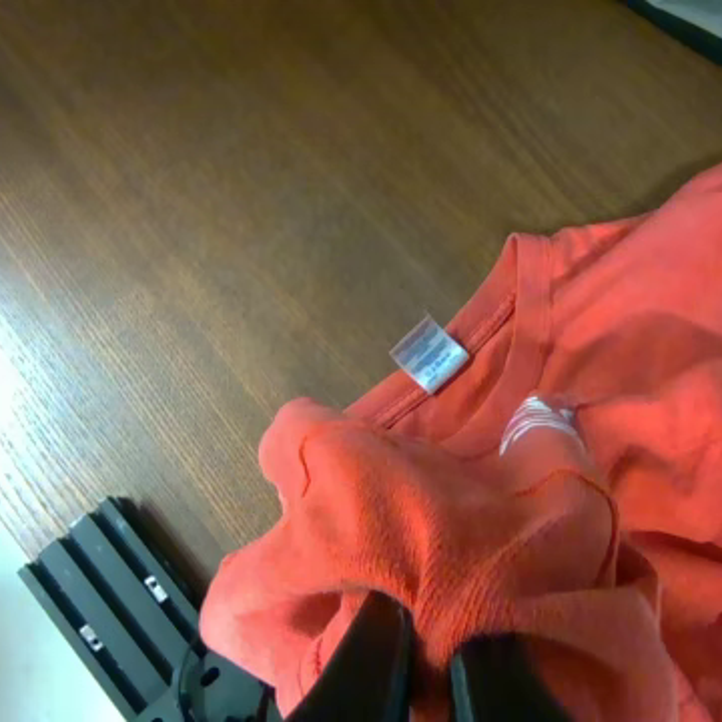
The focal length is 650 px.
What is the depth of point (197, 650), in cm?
33.1
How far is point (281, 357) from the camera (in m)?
0.394
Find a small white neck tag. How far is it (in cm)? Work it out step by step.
Location: (428, 353)
Edge pixels: (409, 375), (447, 337)
Size in pixels = √((447 − 409)² + (375 − 337)²) = 54 px
Actual size ≈ 3.2 cm
Distance from the camera = focal length × actual size ÷ size in pixels = 650 × 3.2 ÷ 54 = 38.5 cm
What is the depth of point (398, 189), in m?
0.423
